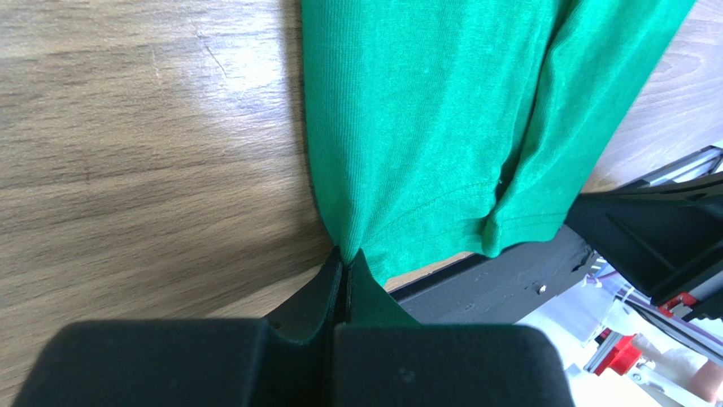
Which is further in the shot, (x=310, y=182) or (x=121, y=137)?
(x=310, y=182)

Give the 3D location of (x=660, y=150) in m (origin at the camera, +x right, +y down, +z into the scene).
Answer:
(0.310, -0.060, 0.379)

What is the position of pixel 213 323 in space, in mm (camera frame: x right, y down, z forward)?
(-14, 11, 34)

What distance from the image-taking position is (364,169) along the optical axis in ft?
0.418

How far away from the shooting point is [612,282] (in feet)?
2.212

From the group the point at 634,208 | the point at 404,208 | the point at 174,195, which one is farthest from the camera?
the point at 634,208

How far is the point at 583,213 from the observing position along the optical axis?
25.5 cm

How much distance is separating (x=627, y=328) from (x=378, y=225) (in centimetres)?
84.6

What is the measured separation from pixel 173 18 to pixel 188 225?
0.184 ft

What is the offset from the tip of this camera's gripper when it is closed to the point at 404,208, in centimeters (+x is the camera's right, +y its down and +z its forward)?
(2.4, -1.9, 1.4)

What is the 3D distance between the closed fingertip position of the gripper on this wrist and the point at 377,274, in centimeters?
2.9

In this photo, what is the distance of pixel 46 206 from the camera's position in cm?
8.5

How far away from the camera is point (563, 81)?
0.583 feet

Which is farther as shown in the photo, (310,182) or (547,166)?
(547,166)

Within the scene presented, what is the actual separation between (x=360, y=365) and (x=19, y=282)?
0.104 meters

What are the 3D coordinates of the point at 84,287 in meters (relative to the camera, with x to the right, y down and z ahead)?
(-0.077, 0.022, 0.100)

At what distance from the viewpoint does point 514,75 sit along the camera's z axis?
16.1 cm

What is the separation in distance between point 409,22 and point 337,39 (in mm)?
30

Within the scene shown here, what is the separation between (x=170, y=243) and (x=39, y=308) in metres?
0.035

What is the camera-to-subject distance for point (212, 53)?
0.290 ft

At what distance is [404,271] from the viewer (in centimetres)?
18.4

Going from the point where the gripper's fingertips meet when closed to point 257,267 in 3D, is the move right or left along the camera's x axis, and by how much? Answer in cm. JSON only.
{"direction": "left", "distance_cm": 3.3}

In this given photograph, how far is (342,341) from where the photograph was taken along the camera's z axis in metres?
0.032

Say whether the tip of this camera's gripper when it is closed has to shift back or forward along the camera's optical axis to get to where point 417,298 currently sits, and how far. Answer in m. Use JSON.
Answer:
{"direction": "forward", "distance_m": 0.081}

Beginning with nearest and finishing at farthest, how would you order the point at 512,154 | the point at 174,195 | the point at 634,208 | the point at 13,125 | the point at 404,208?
the point at 13,125, the point at 174,195, the point at 404,208, the point at 512,154, the point at 634,208

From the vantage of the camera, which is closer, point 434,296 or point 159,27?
point 159,27

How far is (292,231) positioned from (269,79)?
56 millimetres
